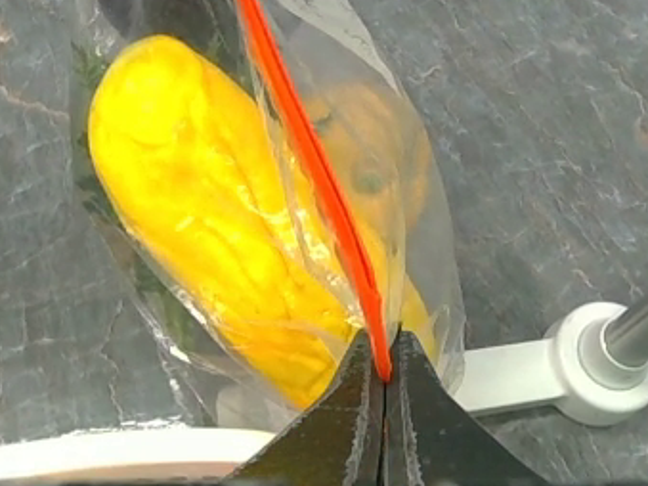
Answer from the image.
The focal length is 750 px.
Between the surface at (496, 18) and the surface at (291, 475), what's the distance? Report lengths in m. Tell me briefly.
Roughly 0.449 metres in a straight line.
Give the depth of the surface at (394, 326) relative to the camera. Report lengths in m. Tell me briefly.
0.144 metres.
Along the optical axis, what's the offset from the surface at (367, 458) to the surface at (115, 295)? Report lengths in m. Tell me briefly.
That's about 0.296 metres.
What's the distance from my viewpoint to the surface at (606, 242)? Report lengths in m. Tell me briefly.
About 0.409 metres.
Estimate how far from the lens the surface at (291, 475) is. Report lengths in m. Tell me briefly.
The camera is 0.081 metres from the surface at (291, 475).
In terms of distance from the camera, by what margin does the surface at (496, 18) exceed the surface at (140, 176)? Report lengths in m. Tell me briefly.
0.293 metres more distance.
How far apart, point to point, are the surface at (367, 458) and the surface at (394, 326)? Report lengths in m. Tell me briefly.
Around 0.058 metres.
Roughly how far is the surface at (115, 295) from the surface at (140, 176) in the actual scene? Report lengths in m. Tell me briefly.
Around 0.209 metres, point to point.
